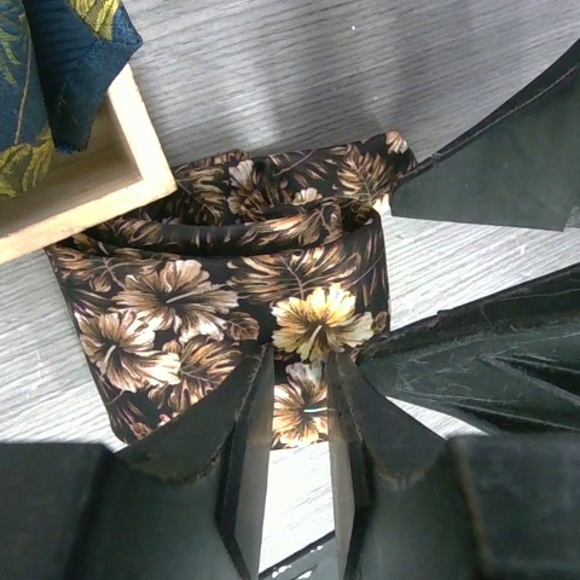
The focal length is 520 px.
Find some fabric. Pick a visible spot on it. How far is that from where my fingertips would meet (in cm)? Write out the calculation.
Where the fingertips would meet: at (297, 356), depth ≈ 14.9 cm
Fabric: at (241, 265), depth ≈ 13.4 cm
Ahead = object depth − fingertip depth = 13.4 − 14.9 = -1.5 cm
Right of the fingertips ≈ -1.4 cm
Down from the fingertips ≈ -2.5 cm
Distance = √(ahead² + right² + down²) = √((-1.5)² + (-1.4)² + (-2.5)²) = 3.2 cm
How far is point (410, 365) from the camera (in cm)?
12.7
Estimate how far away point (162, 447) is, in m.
0.077
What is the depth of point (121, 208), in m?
0.123
